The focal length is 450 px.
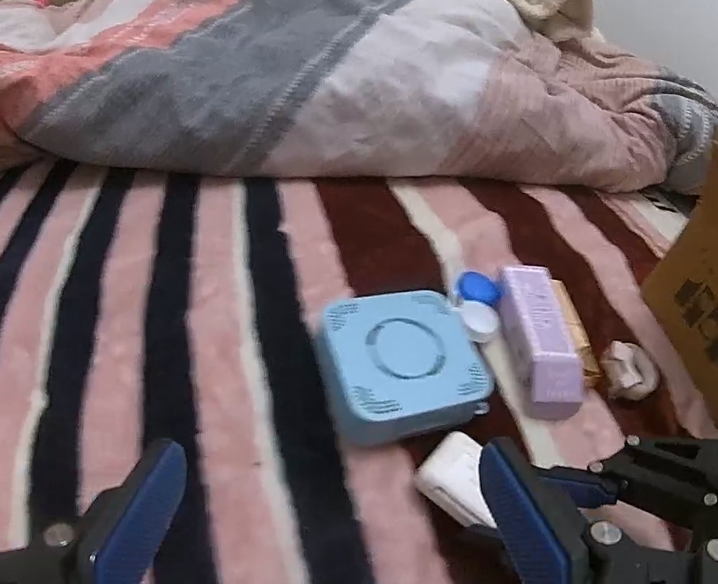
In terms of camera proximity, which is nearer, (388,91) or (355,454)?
(355,454)

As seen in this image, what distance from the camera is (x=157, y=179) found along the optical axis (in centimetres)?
37.6

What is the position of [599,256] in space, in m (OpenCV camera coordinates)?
(0.230, -0.037, 0.377)

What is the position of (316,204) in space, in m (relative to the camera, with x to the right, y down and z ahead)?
(-0.036, -0.075, 0.371)

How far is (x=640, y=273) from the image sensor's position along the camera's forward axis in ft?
1.223

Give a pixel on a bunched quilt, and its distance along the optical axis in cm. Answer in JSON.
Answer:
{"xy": [263, 66], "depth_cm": 38.1}

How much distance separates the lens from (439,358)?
23.3 cm

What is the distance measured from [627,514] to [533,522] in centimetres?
19.3

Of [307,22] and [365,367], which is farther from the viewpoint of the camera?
[307,22]

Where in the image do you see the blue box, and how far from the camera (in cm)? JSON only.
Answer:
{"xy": [404, 366], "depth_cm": 22.4}

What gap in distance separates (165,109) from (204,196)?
9.0 centimetres

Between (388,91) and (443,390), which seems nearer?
(443,390)

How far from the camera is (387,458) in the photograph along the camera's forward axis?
212 millimetres

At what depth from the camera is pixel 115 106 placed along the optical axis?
0.329 m

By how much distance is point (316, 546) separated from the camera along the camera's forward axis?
175 millimetres

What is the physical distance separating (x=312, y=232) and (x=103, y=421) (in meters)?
0.204

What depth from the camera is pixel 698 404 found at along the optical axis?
0.270 m

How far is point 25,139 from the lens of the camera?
322 millimetres

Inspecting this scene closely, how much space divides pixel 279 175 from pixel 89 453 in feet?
0.954
